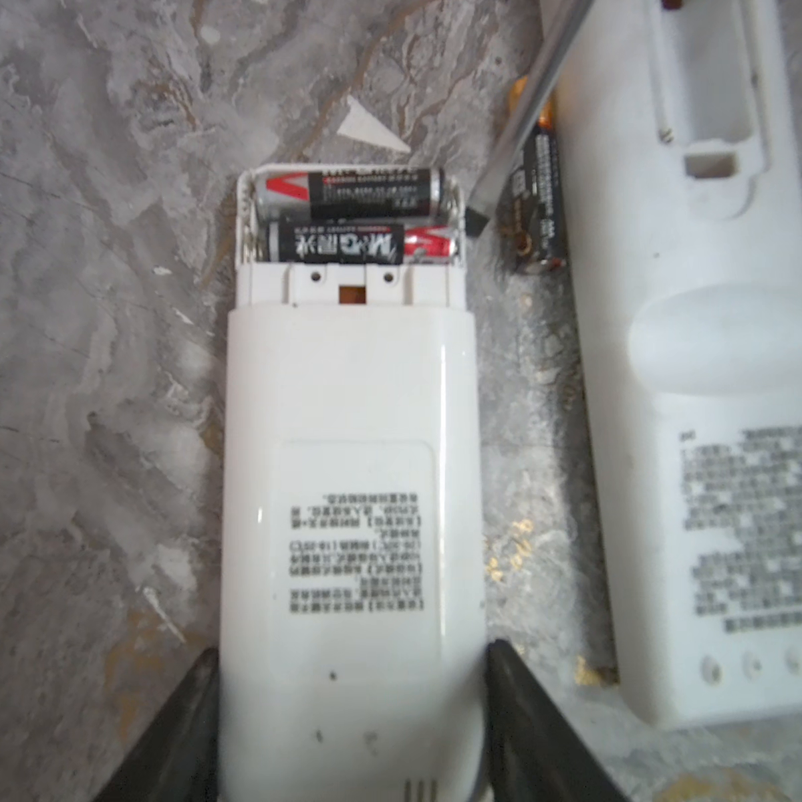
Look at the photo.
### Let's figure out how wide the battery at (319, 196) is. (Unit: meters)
Approx. 0.010 meters

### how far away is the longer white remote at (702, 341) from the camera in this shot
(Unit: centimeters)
Approx. 9.3 centimeters

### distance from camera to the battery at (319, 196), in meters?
Approx. 0.101 meters

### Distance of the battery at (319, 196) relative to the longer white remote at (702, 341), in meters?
Approx. 0.086 meters

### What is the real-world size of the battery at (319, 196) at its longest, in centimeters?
Approx. 4.2 centimeters

